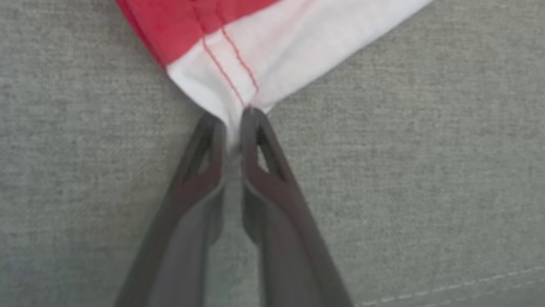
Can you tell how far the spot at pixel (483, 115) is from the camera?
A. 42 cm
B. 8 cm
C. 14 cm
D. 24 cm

C

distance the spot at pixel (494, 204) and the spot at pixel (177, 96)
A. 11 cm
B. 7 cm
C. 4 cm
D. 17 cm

A

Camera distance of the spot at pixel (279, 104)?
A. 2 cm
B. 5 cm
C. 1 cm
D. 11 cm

D

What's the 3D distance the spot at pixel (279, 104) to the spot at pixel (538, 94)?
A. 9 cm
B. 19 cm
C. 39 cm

A

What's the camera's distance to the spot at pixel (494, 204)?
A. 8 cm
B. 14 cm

B

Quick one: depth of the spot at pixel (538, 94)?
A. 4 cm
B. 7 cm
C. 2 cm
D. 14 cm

D

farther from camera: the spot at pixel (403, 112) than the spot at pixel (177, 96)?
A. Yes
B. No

A

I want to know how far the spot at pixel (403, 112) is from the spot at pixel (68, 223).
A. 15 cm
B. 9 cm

B

